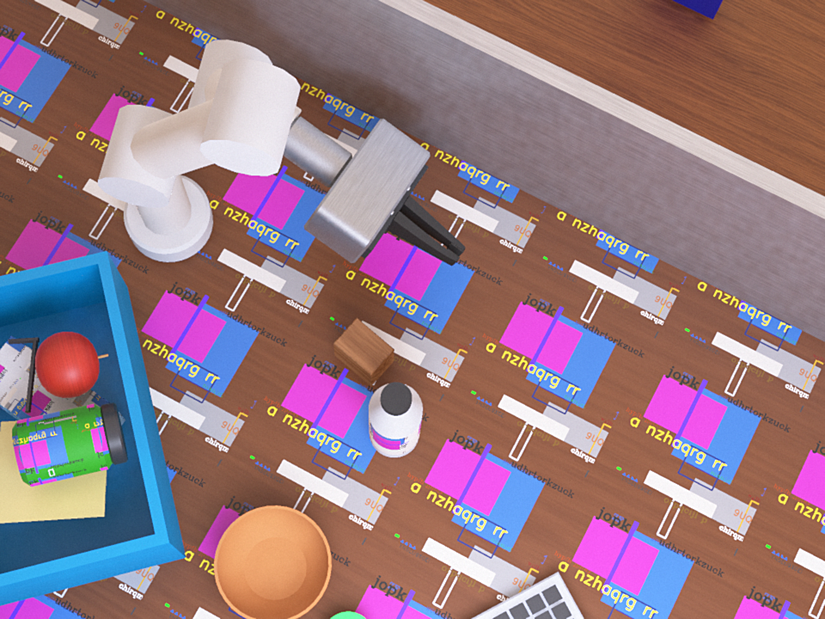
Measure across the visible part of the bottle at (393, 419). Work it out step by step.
Physical span ≈ 5.1 cm
Edges: (369, 419), (421, 419)
Span in the image = 421 − 369 = 52 px
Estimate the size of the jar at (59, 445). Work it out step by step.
Physical span ≈ 10.0 cm
Edges: (16, 455), (122, 431)
Span in the image = √((122 − 16)² + (455 − 431)²) = 109 px
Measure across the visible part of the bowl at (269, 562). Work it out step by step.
Physical span ≈ 11.7 cm
Edges: (214, 562), (331, 562)
Span in the image = 331 − 214 = 117 px
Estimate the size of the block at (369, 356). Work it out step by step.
Physical span ≈ 5.8 cm
Edges: (342, 333), (385, 370)
Span in the image = √((385 − 342)² + (370 − 333)²) = 57 px
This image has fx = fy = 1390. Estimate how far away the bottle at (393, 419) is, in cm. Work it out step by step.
Depth = focal length × physical span / span in the image = 1390 × 5.1 / 52 = 136.3 cm
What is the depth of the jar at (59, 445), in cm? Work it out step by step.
Depth = focal length × physical span / span in the image = 1390 × 10.0 / 109 = 127.5 cm
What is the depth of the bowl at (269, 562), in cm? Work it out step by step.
Depth = focal length × physical span / span in the image = 1390 × 11.7 / 117 = 139.0 cm
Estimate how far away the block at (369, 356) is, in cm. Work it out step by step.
Depth = focal length × physical span / span in the image = 1390 × 5.8 / 57 = 141.4 cm
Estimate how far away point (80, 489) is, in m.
1.35
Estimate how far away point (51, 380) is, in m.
1.33
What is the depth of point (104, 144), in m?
1.55
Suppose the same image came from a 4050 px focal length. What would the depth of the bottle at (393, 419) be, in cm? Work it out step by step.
Depth = focal length × physical span / span in the image = 4050 × 5.1 / 52 = 397.2 cm
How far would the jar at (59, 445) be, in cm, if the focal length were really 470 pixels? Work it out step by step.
Depth = focal length × physical span / span in the image = 470 × 10.0 / 109 = 43.1 cm
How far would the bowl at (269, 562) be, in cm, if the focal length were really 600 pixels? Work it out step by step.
Depth = focal length × physical span / span in the image = 600 × 11.7 / 117 = 60.0 cm
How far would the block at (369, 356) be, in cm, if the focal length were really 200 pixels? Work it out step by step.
Depth = focal length × physical span / span in the image = 200 × 5.8 / 57 = 20.4 cm
